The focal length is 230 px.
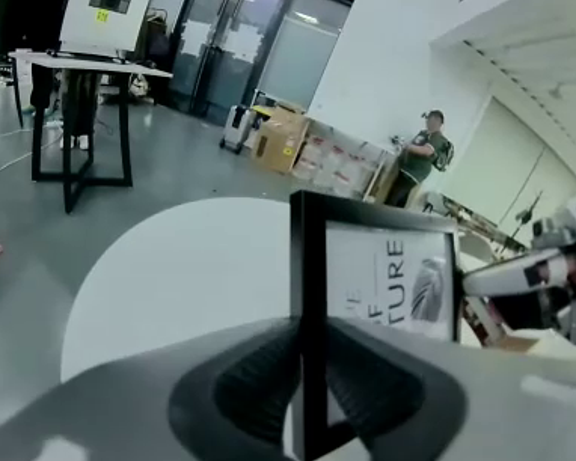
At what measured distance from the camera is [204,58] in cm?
290.4

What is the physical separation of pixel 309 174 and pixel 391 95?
5.189 ft

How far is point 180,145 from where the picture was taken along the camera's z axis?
88.93 inches

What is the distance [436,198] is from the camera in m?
3.01

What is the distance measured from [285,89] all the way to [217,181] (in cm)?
208.1

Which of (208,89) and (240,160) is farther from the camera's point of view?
(208,89)

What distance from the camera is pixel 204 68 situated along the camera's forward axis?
2.99 meters

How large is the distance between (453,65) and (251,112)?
285.4cm

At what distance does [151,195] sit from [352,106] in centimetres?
264.5

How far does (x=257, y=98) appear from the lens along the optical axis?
3145mm

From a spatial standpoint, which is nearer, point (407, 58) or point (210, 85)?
point (407, 58)

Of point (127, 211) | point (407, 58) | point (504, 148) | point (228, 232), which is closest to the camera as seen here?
point (228, 232)

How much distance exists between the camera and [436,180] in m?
3.07

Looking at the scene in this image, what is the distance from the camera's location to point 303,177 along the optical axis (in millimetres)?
2805

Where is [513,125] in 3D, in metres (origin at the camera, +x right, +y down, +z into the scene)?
(3.650, -1.619, 2.437)

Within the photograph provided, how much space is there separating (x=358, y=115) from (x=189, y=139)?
7.289ft

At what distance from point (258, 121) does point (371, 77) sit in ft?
5.47

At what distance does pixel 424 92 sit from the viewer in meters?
2.45

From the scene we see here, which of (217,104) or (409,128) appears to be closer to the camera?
(409,128)

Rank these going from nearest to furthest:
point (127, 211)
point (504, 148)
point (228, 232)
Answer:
1. point (228, 232)
2. point (127, 211)
3. point (504, 148)

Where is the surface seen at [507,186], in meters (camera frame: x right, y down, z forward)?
(3.874, -0.692, 2.951)

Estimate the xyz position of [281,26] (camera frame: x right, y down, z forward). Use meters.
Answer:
(-0.160, -2.947, 2.555)

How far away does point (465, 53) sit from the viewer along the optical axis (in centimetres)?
203.9
